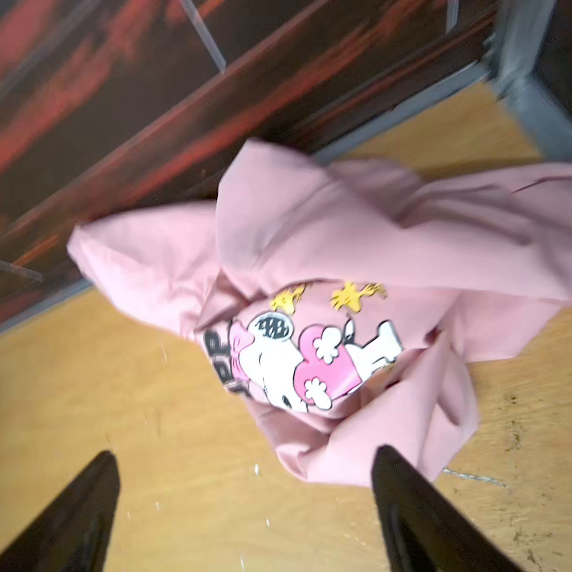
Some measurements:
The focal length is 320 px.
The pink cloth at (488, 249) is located 21 cm from the end effector's fingertips.
